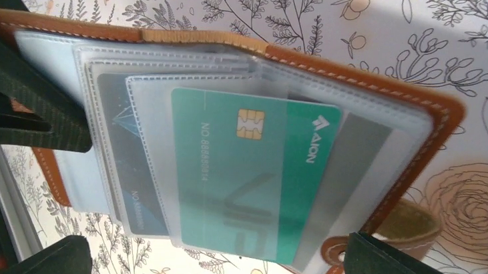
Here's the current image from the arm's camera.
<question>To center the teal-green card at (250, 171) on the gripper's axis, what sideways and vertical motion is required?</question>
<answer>Shift 1.0 centimeters right and 2.1 centimeters up.</answer>
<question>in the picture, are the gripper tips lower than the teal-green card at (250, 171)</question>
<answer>Yes.</answer>
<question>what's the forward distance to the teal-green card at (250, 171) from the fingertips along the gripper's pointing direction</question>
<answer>I'd say 1.6 centimeters.</answer>
